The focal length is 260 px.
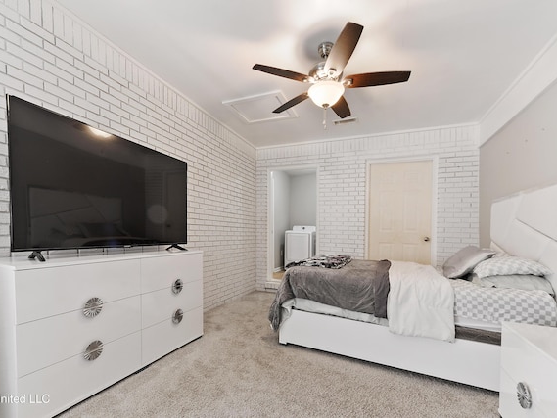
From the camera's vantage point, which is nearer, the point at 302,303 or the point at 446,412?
the point at 446,412

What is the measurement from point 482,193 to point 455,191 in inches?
11.6

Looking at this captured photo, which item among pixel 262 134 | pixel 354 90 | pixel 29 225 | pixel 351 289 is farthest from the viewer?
pixel 262 134

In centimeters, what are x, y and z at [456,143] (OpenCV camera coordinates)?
(249, -92, 359)

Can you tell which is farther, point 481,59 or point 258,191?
point 258,191

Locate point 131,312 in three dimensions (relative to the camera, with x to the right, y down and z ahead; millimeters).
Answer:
(-1050, 742, 1822)

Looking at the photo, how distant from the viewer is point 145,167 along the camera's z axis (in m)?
2.15

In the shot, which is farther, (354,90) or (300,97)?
(354,90)

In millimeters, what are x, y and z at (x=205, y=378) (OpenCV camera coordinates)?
(-525, 1212, 1826)

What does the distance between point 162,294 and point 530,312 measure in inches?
102

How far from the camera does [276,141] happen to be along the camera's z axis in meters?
4.33

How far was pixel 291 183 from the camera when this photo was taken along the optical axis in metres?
6.24

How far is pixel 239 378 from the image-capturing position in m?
1.84

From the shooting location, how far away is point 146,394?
163 centimetres

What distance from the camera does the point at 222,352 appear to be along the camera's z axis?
2194 mm

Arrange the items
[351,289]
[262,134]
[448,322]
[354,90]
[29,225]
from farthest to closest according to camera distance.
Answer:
[262,134] → [354,90] → [351,289] → [448,322] → [29,225]

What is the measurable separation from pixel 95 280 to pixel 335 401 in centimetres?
169

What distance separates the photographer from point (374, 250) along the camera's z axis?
4.02m

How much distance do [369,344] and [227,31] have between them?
266cm

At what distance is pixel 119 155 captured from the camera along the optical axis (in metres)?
1.93

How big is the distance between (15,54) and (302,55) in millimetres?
1947

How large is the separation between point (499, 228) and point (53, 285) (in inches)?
149

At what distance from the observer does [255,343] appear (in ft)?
7.83
